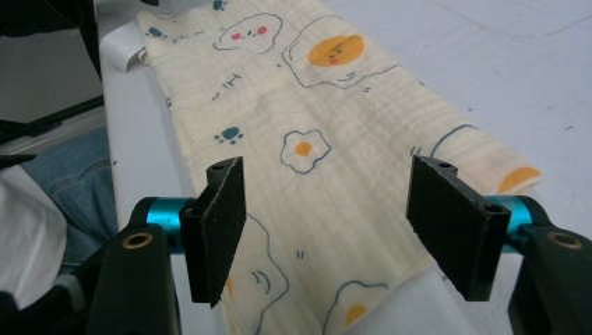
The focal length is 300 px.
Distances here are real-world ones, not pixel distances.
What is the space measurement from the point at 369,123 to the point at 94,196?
27.2cm

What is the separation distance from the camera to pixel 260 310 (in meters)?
0.123

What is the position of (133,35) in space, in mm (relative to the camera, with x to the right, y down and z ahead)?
(-138, -112, 257)

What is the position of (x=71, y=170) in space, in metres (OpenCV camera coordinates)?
(-0.226, 0.004, 0.304)

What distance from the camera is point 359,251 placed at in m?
0.130

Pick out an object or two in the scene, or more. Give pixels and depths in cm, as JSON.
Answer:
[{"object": "cloth", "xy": [307, 90], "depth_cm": 19.4}]

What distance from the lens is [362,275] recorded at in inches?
4.87

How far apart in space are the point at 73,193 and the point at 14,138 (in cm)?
130.7

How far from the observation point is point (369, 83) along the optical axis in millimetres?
172

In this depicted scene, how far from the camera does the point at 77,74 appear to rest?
4.586 ft

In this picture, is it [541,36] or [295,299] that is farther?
[541,36]

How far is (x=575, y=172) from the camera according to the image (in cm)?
13.4

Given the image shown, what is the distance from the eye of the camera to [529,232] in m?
0.066

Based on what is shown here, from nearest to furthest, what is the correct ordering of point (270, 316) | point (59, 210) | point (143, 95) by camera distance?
point (270, 316) → point (143, 95) → point (59, 210)

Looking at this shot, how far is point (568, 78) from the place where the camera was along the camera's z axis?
16.6 centimetres

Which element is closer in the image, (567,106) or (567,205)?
(567,205)

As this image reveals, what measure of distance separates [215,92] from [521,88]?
18.9 centimetres

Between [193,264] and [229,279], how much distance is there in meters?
0.071
